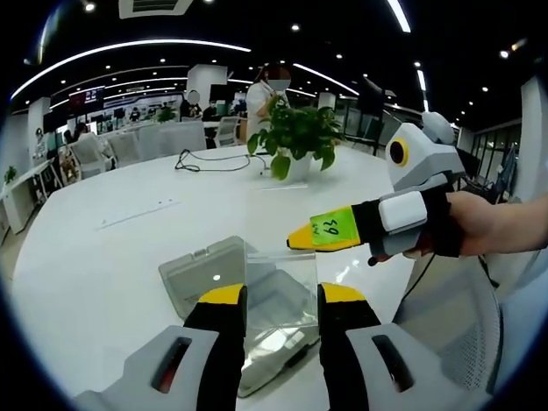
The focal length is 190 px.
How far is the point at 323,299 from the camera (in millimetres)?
86

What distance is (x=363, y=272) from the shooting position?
31.5cm

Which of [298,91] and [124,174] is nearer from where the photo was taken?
[124,174]

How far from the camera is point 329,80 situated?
4.295m

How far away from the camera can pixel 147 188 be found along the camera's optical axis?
0.546 m

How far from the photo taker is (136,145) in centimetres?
124.1

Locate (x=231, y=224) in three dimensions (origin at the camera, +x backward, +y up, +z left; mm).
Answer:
(-422, -45, 100)

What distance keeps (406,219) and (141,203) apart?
60.8 centimetres

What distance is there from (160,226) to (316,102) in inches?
220.80

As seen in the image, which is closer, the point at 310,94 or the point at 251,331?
the point at 251,331

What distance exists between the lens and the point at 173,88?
14.247ft

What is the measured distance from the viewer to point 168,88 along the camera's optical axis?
4273mm

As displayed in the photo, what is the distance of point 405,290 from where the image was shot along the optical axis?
0.265m

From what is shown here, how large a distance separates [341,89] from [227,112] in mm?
3460

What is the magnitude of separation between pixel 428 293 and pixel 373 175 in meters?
0.836

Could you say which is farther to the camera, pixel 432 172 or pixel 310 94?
pixel 310 94

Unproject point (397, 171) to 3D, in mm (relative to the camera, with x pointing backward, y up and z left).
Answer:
(-152, 34, -122)

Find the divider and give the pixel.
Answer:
[276,266]
